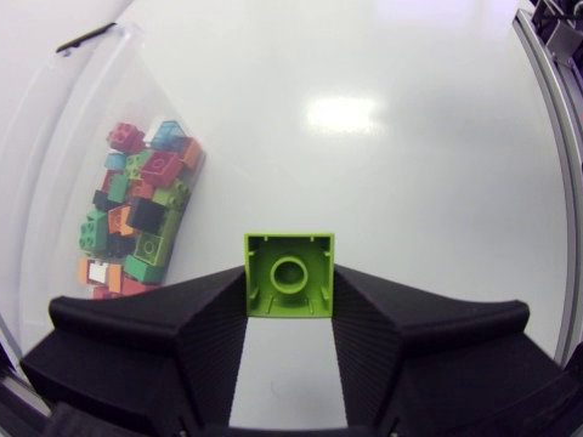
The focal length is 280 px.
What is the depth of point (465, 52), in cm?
27.4
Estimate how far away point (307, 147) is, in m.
0.281
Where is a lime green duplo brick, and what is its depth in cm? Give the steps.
Pixel: (288, 256)
Edge pixels: (289, 234), (289, 317)
Size in the image = 317 - 234 = 83 px
Real size ≈ 3.4 cm
Depth = focal length * real size / size in the image = 280 * 3.4 / 83 = 11.5 cm
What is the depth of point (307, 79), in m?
0.306
